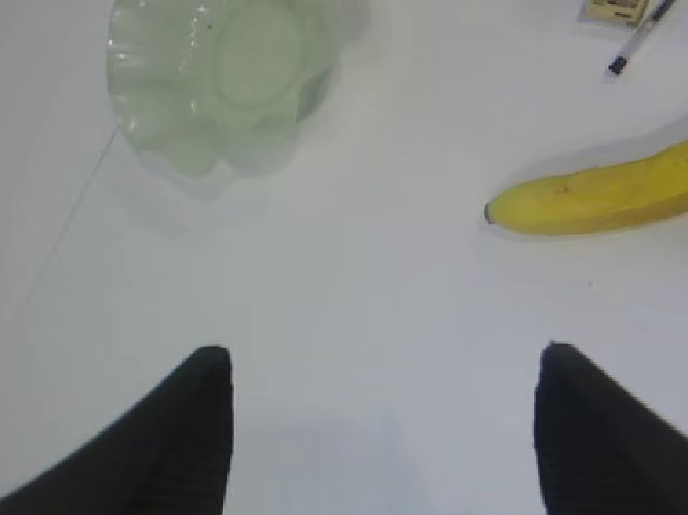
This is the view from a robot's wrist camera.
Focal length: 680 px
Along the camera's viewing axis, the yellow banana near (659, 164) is 35 cm out.
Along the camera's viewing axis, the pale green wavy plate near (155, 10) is 54 cm out.
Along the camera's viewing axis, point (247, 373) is 52 cm out.
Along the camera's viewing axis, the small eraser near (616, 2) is 39 cm out.
